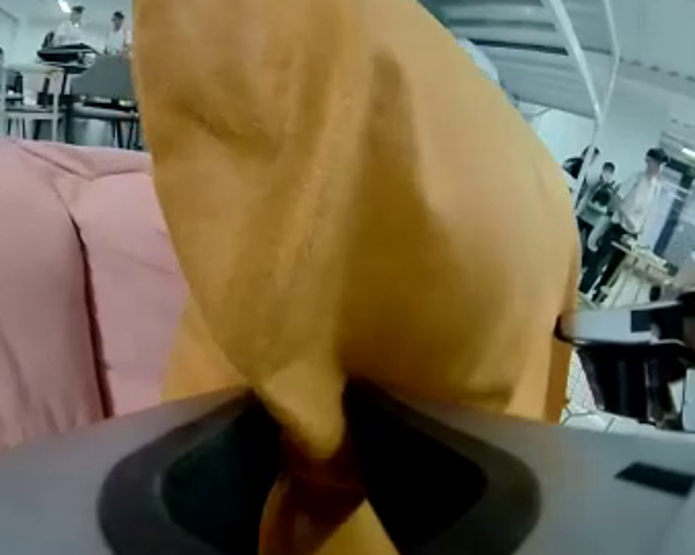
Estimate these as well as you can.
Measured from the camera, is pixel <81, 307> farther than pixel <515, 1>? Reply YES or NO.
NO
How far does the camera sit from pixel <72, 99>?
around 1.252 meters
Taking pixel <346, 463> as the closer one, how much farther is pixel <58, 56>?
around 1.206 meters
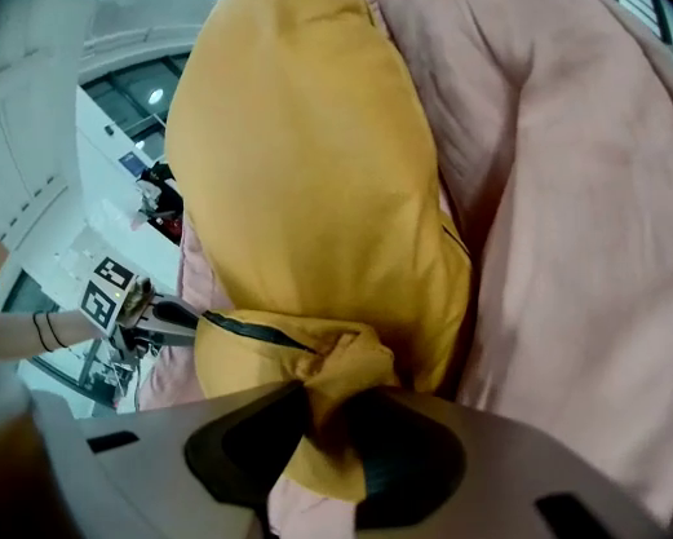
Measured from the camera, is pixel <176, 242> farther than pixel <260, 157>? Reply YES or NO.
YES
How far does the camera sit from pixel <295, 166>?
around 0.099 meters
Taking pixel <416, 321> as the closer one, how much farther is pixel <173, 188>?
around 2.109 meters
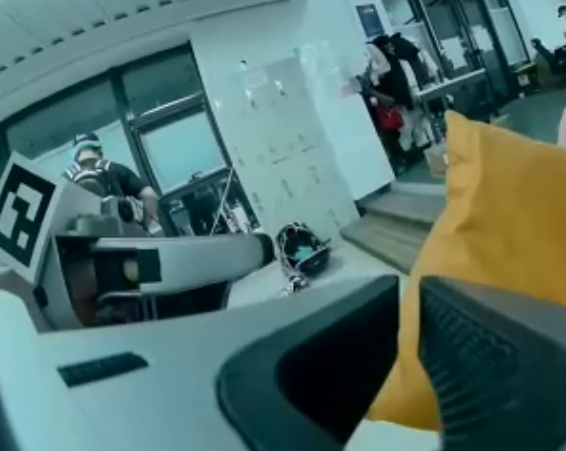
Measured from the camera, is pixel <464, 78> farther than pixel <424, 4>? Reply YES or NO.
NO
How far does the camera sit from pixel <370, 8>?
around 2.845 meters
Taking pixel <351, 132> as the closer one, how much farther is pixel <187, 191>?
around 0.599 meters
